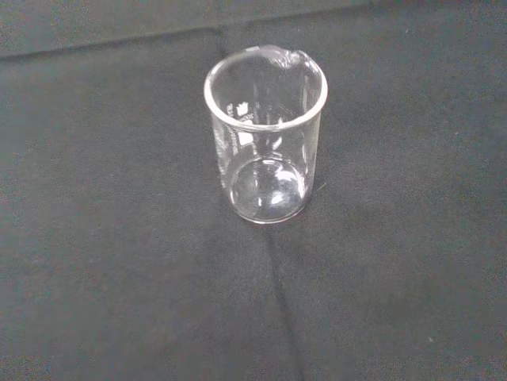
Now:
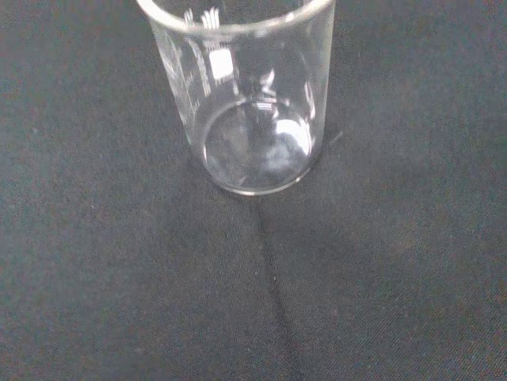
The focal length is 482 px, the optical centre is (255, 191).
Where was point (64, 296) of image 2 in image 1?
[138, 288]
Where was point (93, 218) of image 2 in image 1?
[155, 237]
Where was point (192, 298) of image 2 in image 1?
[224, 291]
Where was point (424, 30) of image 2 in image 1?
[384, 113]
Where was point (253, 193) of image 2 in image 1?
[264, 222]
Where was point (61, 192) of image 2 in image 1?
[132, 219]
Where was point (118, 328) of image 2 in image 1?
[175, 309]
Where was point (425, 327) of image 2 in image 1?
[375, 312]
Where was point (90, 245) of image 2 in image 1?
[154, 255]
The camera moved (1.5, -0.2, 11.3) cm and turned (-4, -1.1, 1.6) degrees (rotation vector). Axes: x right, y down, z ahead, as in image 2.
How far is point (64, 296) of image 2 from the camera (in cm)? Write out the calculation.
Match in image 1: (138, 288)
Lens distortion: small
With the camera's turn undone = (138, 288) rotated by (4, 1.1, -1.6) degrees = (151, 256)
Parallax in x = 151 - 64 = 87 px
Pixels from centre = 151 - 255 = -104 px
Depth = (focal length * move right - pixels from centre * move ahead) / parallax = (482 * 1.5 - (-104) * 11.3) / 87 = (723 - (-1175.2)) / 87 = 1898.2 / 87 = 21.8 cm
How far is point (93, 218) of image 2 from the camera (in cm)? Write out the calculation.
Match in image 1: (155, 237)
Lens distortion: small
With the camera's turn undone = (155, 237) rotated by (4, 1.1, -1.6) degrees = (166, 206)
Parallax in x = 166 - 93 = 73 px
Pixels from centre = 166 - 255 = -89 px
Depth = (focal length * move right - pixels from centre * move ahead) / parallax = (482 * 1.5 - (-89) * 11.3) / 73 = (723 - (-1005.7)) / 73 = 1728.7 / 73 = 23.7 cm
